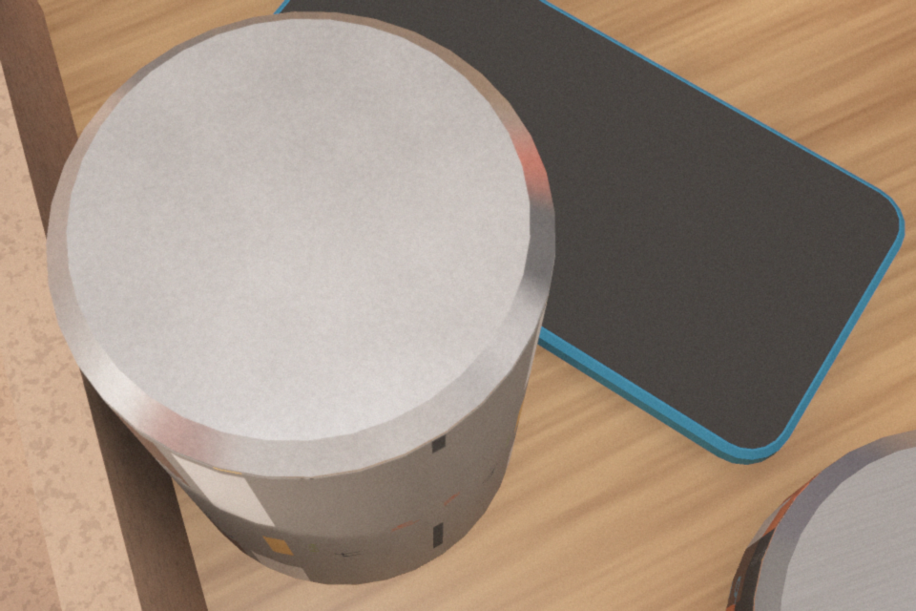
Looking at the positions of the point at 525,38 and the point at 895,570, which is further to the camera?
the point at 525,38

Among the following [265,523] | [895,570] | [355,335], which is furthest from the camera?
[895,570]

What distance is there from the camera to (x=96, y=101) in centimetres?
30.9

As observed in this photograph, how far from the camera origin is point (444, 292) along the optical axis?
17.4cm

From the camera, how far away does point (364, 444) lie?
0.551 ft

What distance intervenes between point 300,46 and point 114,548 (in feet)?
0.27

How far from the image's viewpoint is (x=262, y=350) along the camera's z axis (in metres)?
0.17

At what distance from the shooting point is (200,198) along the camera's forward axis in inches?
7.04

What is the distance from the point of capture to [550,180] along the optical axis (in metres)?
0.29

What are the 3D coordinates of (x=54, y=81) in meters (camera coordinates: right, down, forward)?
(-0.096, -0.053, 0.295)

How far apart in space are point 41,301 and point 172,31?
12.6 cm

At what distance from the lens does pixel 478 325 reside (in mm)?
173

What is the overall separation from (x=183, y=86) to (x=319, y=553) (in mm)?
89

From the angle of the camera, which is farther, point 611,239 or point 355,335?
point 611,239

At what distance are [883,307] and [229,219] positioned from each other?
176 millimetres

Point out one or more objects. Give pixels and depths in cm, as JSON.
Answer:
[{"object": "can", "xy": [311, 284], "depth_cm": 17.4}]

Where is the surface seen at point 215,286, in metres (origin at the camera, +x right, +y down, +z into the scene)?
(-0.034, -0.003, 0.174)

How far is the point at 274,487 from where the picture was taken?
0.17 meters
